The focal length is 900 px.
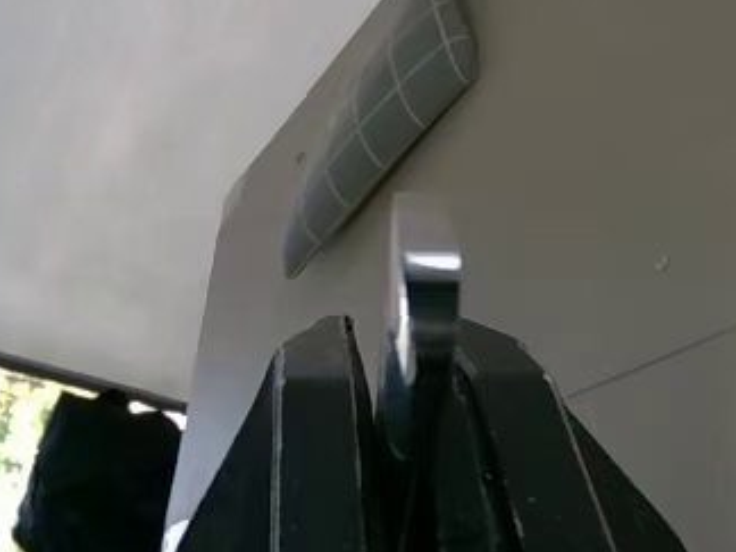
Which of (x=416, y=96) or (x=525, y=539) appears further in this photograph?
(x=416, y=96)

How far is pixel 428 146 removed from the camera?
1.779ft

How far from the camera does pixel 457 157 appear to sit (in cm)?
50.5

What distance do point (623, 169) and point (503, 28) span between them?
0.163 m

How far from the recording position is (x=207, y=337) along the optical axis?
0.840m

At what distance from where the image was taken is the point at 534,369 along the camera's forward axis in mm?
79

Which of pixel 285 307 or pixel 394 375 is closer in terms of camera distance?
pixel 394 375

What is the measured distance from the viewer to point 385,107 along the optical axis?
0.536 meters

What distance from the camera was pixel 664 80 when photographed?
36.7 centimetres

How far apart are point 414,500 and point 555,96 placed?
387 millimetres

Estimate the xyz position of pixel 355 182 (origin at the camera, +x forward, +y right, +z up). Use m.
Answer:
(0.571, -0.009, 0.059)

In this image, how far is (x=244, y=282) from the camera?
2.593 feet

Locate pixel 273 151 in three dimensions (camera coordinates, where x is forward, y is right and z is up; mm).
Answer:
(833, -88, 116)

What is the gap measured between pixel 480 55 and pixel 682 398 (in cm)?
26.8

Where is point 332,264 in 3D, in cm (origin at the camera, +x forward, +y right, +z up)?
(63.5, -2.6, 0.8)

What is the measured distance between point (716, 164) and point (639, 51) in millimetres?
81

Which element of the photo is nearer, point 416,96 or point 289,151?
point 416,96

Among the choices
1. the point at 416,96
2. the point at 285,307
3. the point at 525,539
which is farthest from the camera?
the point at 285,307

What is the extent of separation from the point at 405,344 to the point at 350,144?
0.501 metres

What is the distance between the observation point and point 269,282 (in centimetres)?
73.7

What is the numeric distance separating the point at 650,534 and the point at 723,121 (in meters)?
0.296

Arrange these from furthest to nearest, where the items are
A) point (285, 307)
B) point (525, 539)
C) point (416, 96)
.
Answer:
point (285, 307) → point (416, 96) → point (525, 539)

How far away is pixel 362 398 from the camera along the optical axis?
2.92 inches
